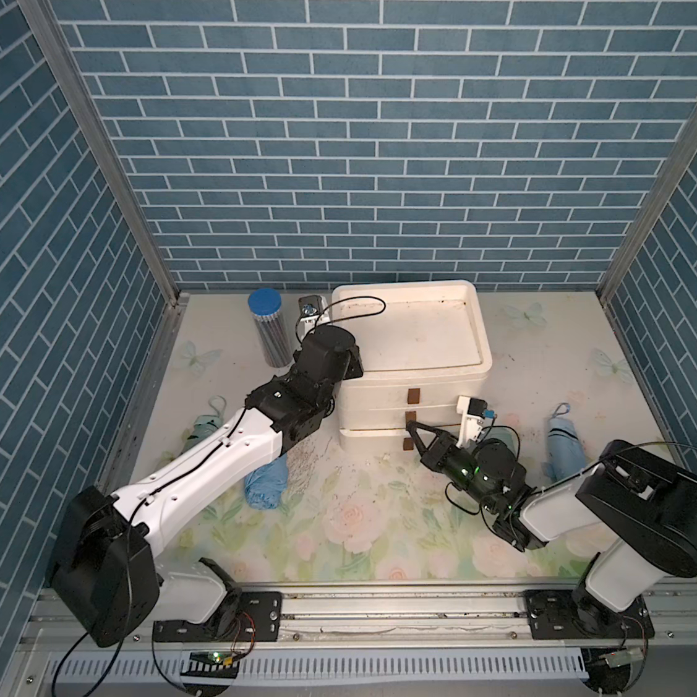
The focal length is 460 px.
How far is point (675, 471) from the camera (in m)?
0.506
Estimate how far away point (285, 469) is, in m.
0.900
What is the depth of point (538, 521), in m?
0.647
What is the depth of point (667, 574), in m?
0.484
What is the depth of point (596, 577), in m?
0.627
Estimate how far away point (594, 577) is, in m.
0.634
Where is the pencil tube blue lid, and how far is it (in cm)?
(265, 303), 93.3 cm
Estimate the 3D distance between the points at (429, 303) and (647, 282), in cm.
59.8
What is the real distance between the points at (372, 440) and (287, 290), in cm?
55.5
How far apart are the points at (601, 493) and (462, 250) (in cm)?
78.0
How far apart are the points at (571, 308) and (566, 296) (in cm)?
3.9
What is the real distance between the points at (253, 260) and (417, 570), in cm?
82.3
